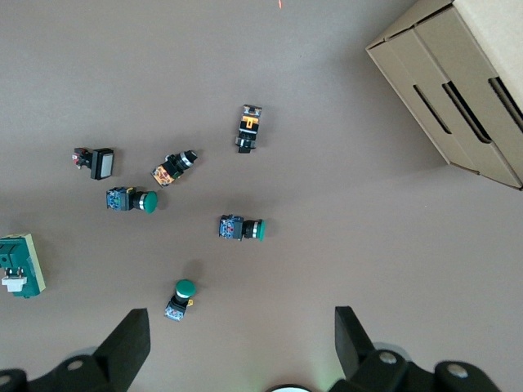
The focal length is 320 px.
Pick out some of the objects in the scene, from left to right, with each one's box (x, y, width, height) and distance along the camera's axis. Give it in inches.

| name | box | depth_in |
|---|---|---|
| small blue electronic component | [0, 234, 46, 64] | 22.5 |
| small blue electronic component | [106, 187, 52, 26] | 21.2 |
| small blue electronic component | [219, 215, 46, 27] | 21.6 |
| beige cardboard box | [367, 0, 156, 189] | 12.1 |

